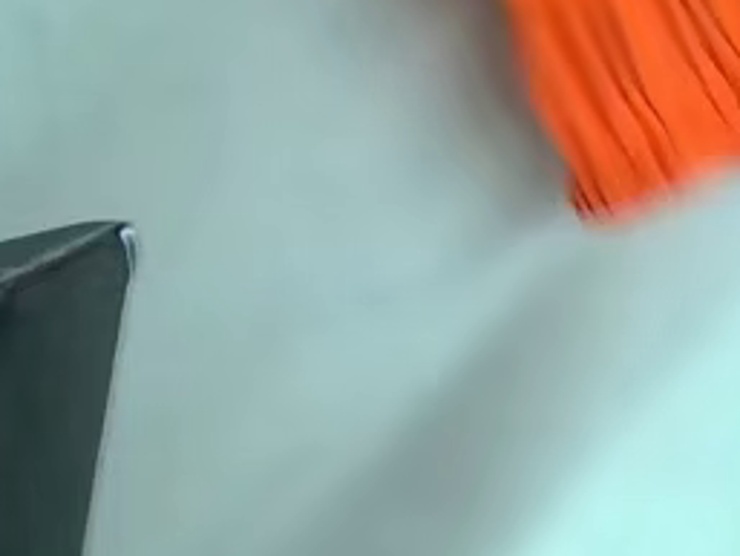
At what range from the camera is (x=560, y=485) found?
6.19 inches

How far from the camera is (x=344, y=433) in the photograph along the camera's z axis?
5.70 inches

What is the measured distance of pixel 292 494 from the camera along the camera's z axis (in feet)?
0.47

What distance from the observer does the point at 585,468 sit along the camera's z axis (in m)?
0.16

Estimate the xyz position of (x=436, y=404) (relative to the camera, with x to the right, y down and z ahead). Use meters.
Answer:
(0.009, 0.016, 0.148)

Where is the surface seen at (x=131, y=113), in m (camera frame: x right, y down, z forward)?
(-0.027, -0.019, 0.131)

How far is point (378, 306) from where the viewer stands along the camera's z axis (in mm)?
142

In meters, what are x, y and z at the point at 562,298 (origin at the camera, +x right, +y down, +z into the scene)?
(0.026, 0.002, 0.150)

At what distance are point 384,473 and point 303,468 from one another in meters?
0.01

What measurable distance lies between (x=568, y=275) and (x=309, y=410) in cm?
3.8

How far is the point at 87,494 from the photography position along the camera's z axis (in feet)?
0.30

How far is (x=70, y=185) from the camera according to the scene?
13.0 cm

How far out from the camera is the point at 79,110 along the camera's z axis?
0.423 ft

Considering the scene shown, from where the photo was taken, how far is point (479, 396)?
150 millimetres
